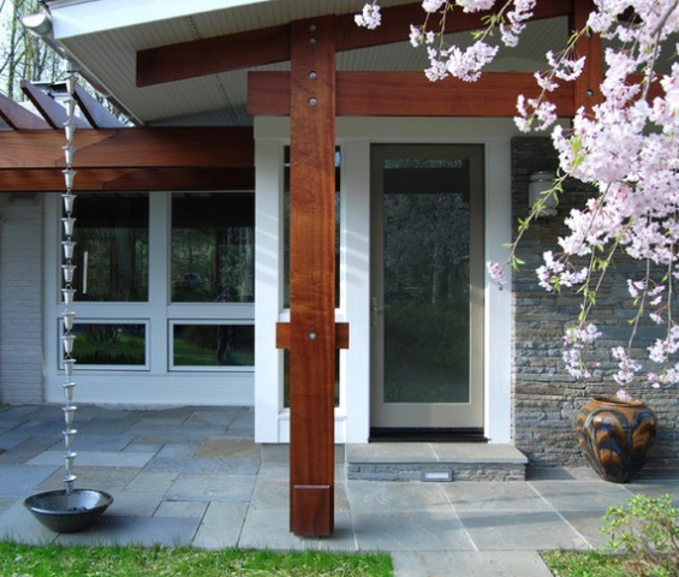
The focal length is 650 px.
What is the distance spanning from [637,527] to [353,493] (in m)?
1.65

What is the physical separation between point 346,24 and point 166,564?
293cm

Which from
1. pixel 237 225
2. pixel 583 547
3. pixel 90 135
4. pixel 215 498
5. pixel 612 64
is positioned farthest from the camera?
pixel 237 225

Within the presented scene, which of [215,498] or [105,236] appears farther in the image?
[105,236]

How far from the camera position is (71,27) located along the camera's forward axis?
321 cm

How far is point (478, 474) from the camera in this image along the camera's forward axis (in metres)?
4.36

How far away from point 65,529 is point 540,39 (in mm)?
4406

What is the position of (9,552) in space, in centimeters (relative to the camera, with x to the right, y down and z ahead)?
(-165, 132, 326)

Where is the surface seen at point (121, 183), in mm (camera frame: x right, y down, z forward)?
(-2019, -976, 6017)

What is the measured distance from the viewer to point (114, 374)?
705 centimetres

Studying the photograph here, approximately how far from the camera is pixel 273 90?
3.44 m

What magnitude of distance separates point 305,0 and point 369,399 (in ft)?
8.96

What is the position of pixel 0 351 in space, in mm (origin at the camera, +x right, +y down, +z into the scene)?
(-3664, 682, 7034)

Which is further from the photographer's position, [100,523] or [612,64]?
[100,523]

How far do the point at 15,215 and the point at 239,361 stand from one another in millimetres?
2912

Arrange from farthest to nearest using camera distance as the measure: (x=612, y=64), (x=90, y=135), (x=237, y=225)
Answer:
(x=237, y=225) → (x=90, y=135) → (x=612, y=64)

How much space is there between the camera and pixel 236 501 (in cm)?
400

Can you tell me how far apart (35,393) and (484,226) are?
16.9 ft

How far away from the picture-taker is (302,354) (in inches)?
133

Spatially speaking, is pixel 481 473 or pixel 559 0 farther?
pixel 481 473

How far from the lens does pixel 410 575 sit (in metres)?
3.07

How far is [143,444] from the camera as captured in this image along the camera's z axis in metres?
5.39

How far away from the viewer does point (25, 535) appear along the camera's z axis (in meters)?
3.48
